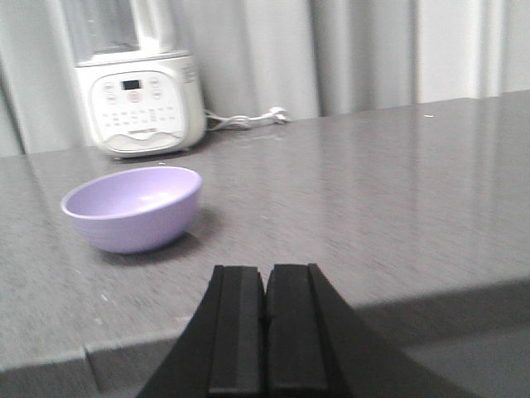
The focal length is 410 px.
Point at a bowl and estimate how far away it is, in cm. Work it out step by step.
Position in the image: (124, 221)
Endpoints: (74, 225), (197, 196)
Size in the image = √((197 - 74)² + (225 - 196)²) = 126 px
Physical size ≈ 11.3 cm
Distance from the camera = focal length · physical size / size in the image = 410 · 11.3 / 126 = 36.8 cm
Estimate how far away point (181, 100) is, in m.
0.69
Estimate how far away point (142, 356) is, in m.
0.30
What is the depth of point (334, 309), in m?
0.09
